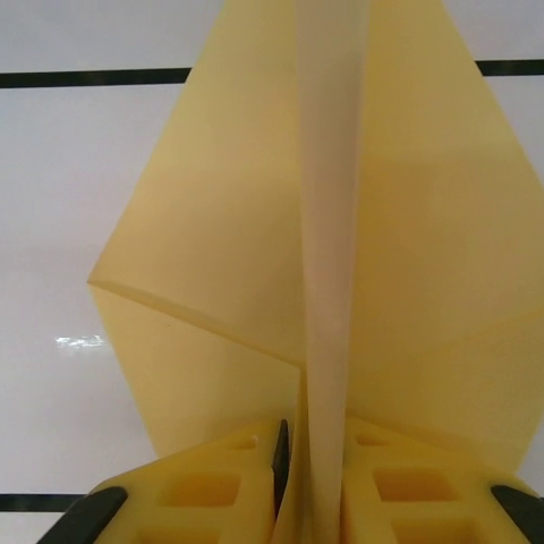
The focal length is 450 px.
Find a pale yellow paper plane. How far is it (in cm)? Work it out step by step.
Pixel: (249, 297)
Edge pixels: (112, 342), (531, 168)
Apparent span = √((531 − 112)² + (342 − 168)²) = 454 px
Physical span ≈ 10.4 cm
Depth = focal length × physical span ÷ apparent span = 450 × 10.4 ÷ 454 = 10.3 cm
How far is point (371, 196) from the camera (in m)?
0.10
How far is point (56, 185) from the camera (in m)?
0.11
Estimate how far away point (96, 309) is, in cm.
10.4
